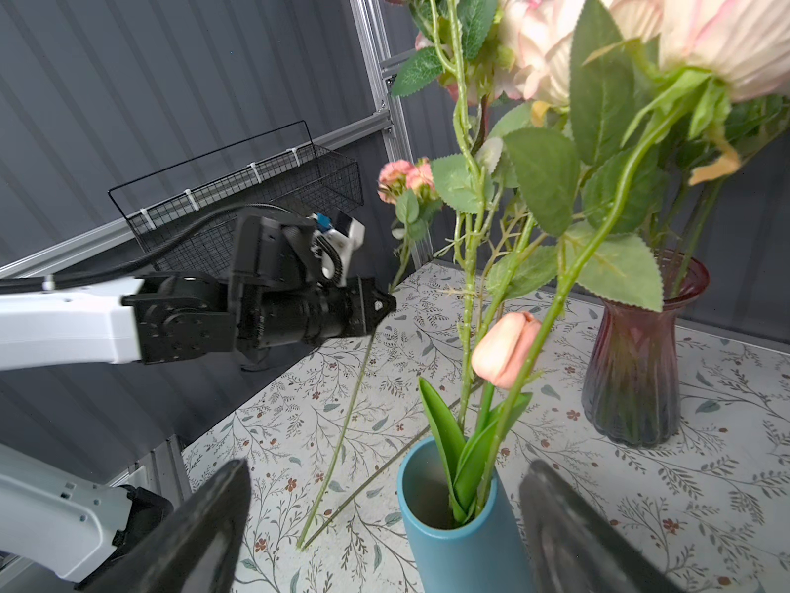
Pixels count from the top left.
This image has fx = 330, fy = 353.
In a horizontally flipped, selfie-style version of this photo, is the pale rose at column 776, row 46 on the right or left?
left
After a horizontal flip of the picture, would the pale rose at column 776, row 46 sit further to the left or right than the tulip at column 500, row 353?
left
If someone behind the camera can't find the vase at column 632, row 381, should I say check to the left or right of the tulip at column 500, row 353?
right
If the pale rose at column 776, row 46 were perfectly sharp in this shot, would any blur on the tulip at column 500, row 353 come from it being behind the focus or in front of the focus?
behind the focus
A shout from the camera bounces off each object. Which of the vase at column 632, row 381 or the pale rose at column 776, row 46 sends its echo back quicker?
the pale rose
